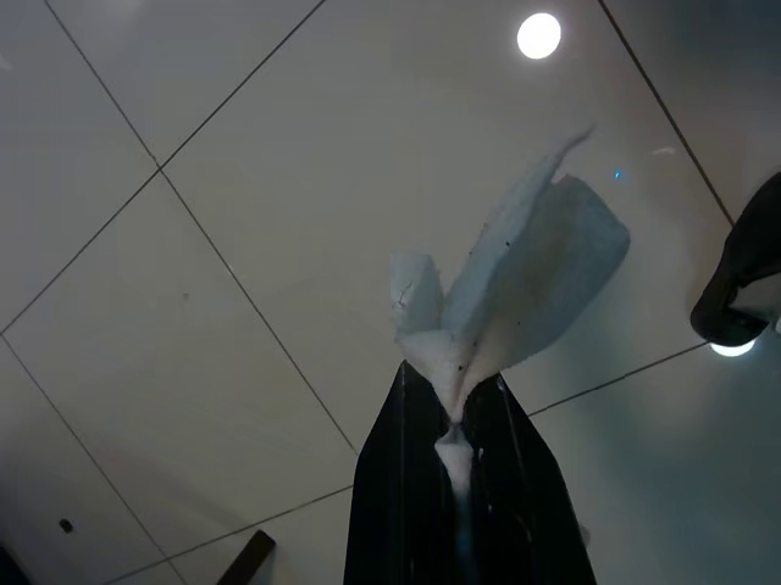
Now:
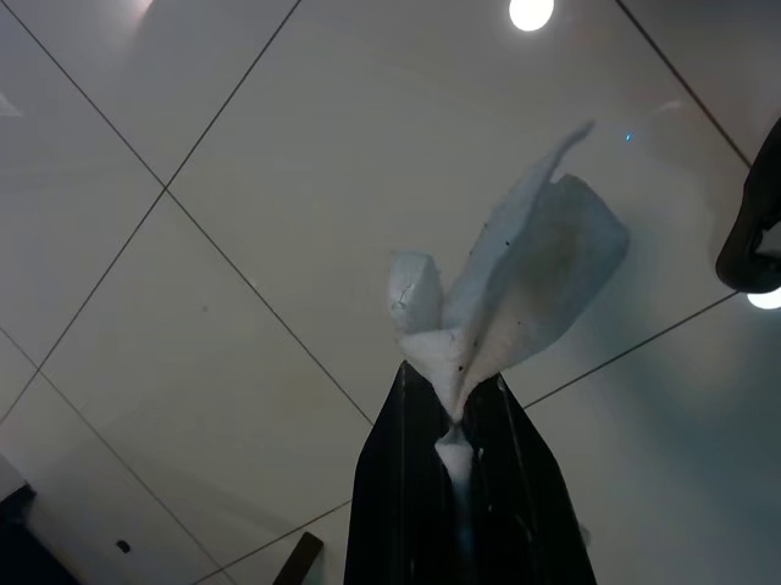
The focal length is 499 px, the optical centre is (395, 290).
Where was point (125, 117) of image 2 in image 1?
[128, 92]
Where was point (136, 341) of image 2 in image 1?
[109, 319]
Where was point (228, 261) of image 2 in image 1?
[215, 250]
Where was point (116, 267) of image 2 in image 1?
[99, 241]
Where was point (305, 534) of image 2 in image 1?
[258, 532]
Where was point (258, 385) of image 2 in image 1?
[229, 378]
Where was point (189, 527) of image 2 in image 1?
[139, 513]
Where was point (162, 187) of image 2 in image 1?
[157, 167]
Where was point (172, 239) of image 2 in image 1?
[161, 221]
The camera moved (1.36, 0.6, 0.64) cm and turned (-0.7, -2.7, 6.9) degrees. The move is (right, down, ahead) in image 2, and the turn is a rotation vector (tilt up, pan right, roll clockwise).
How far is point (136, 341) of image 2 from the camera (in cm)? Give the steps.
In image 1: (109, 319)
Lens distortion: small
Without the rotation = (109, 319) rotated by (0.7, 2.7, -6.9) degrees = (145, 344)
Shift in x = 145 - 136 = 9 px, too small to triangulate
Estimated depth ~ 91.7 cm
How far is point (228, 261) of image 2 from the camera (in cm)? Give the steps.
In image 1: (215, 250)
Lens distortion: small
Without the rotation = (215, 250) rotated by (0.7, 2.7, -6.9) degrees = (237, 265)
Shift in x = 237 - 228 = 9 px, too small to triangulate
Estimated depth ~ 83.0 cm
